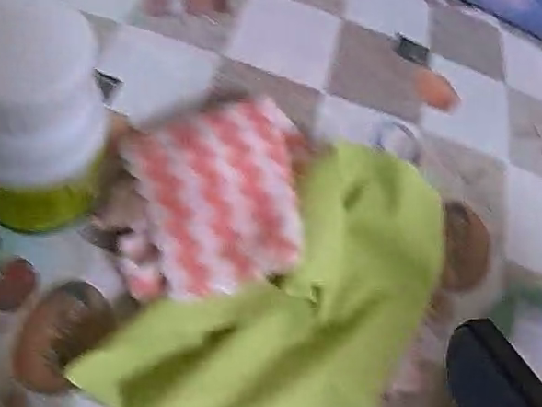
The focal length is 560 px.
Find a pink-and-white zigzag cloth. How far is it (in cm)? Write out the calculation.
Position in the image: (216, 191)
Endpoints: (145, 222), (295, 172)
Size in the image = √((295 - 145)² + (222 - 172)²) = 158 px
Physical size ≈ 6.9 cm
Distance = focal length · physical size / size in the image = 560 · 6.9 / 158 = 24.5 cm
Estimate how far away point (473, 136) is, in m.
0.32
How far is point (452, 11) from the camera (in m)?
0.39
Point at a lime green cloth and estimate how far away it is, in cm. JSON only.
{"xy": [281, 339], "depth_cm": 22.8}
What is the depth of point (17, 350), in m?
0.22
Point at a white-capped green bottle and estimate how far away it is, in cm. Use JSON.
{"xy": [32, 118], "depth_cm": 17.3}
